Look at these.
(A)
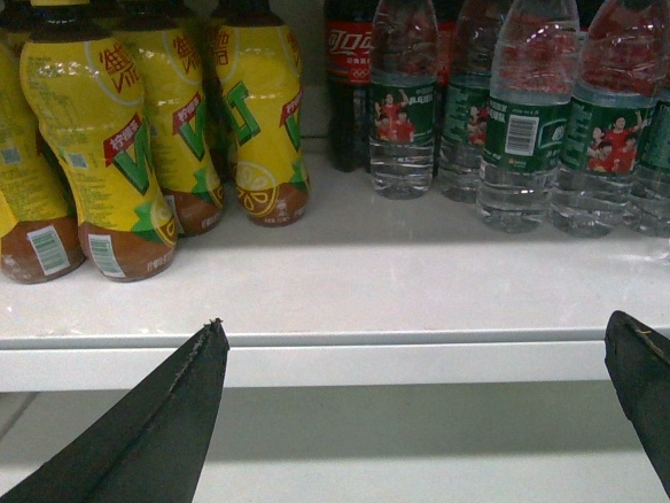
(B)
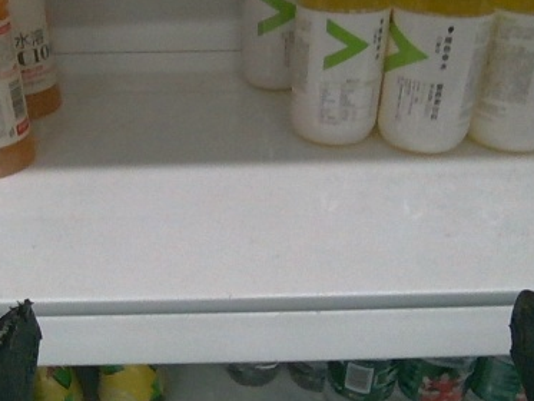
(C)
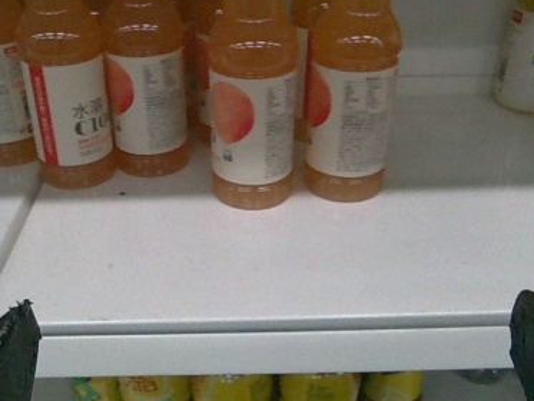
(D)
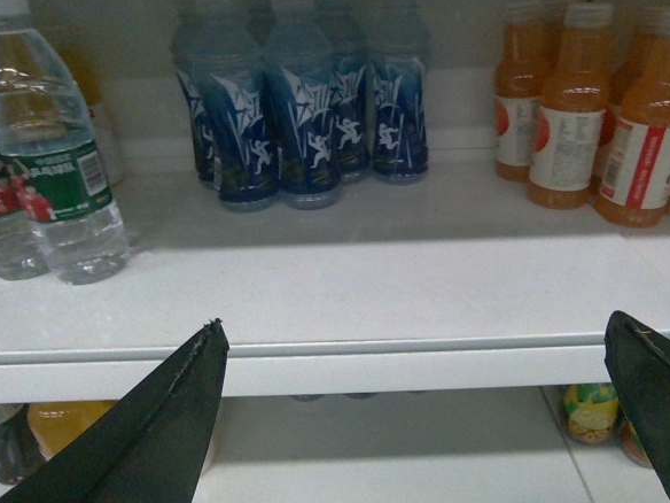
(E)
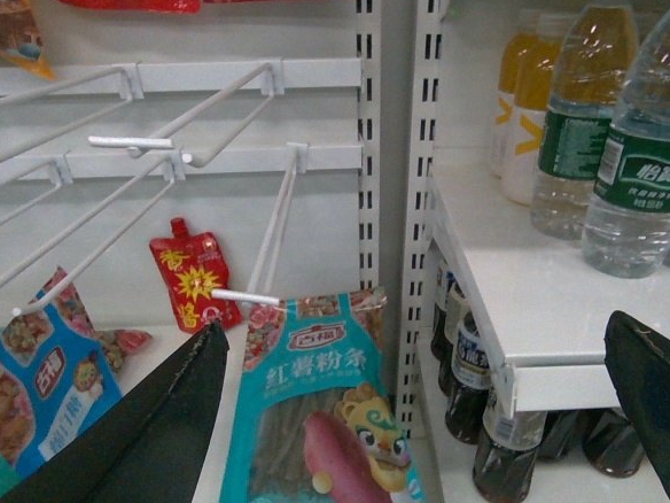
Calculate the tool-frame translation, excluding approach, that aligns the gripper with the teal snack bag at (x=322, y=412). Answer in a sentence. To center the teal snack bag at (x=322, y=412) on the tool axis, the gripper moves 5.9 cm to the left and 33.3 cm down.
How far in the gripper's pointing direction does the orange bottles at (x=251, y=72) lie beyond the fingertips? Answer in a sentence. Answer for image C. Ignoring sideways offset, the orange bottles at (x=251, y=72) are ahead of the fingertips along the tool axis by 29.8 cm.
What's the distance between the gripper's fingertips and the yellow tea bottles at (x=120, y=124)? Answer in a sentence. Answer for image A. The distance from the fingertips to the yellow tea bottles at (x=120, y=124) is 27.3 cm.
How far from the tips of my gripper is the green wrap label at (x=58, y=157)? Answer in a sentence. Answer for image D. From the end effector fingertips to the green wrap label at (x=58, y=157) it is 34.3 cm.
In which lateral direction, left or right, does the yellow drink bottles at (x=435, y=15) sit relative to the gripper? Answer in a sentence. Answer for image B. To center on the yellow drink bottles at (x=435, y=15), the arm must translate right.
